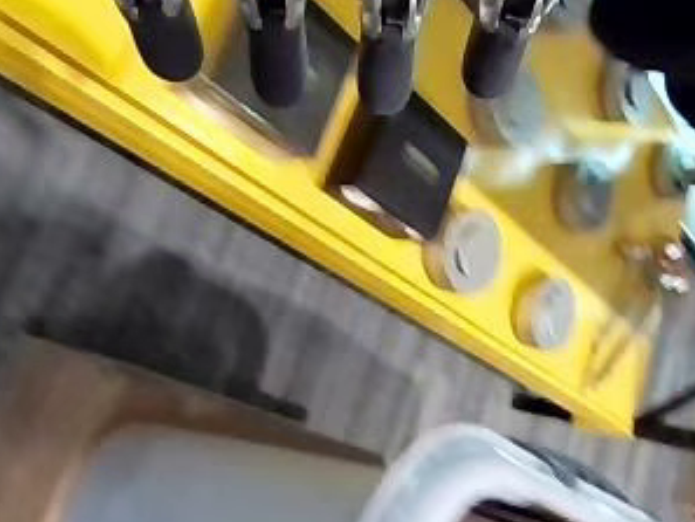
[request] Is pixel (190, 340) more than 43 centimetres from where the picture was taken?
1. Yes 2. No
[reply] 1
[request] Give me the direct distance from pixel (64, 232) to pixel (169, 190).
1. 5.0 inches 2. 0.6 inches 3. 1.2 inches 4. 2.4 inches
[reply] 1
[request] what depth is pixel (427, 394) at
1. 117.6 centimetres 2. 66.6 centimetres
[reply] 1
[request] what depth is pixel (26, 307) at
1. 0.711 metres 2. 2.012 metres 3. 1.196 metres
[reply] 1
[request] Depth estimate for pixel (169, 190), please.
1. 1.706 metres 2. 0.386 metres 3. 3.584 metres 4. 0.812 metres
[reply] 4
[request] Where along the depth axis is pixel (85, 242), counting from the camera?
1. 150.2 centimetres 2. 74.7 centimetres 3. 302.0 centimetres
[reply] 2
